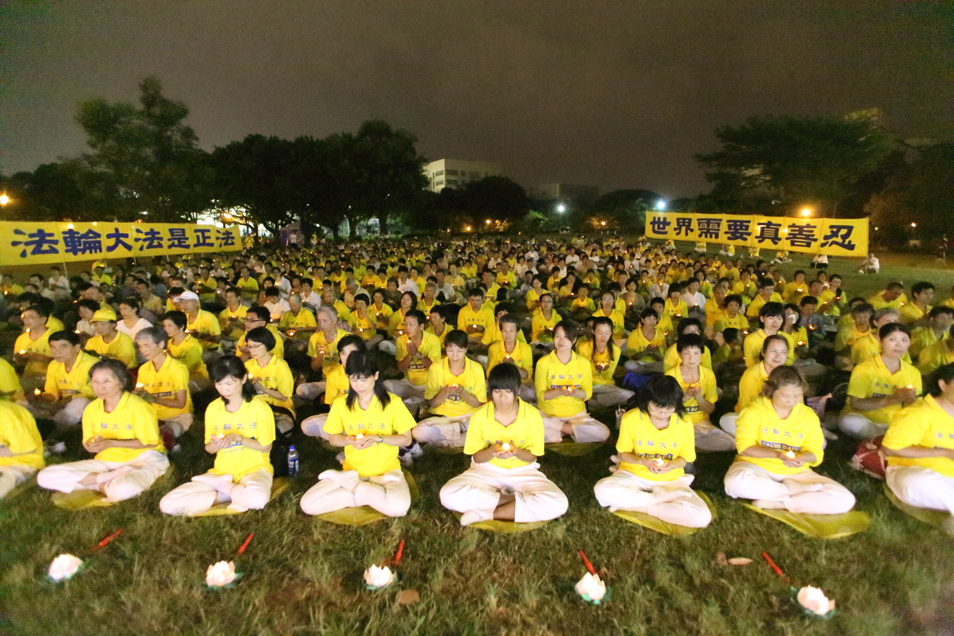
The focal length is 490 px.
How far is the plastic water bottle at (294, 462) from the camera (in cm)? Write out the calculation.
Opposite edges: (292, 444), (293, 475)
True size ≈ 30.0 cm
Size in pixels = √((293 - 292)² + (475 - 444)²) = 31 px
Depth = focal length × true size / size in pixels = 490 × 30.0 / 31 = 474.2 cm
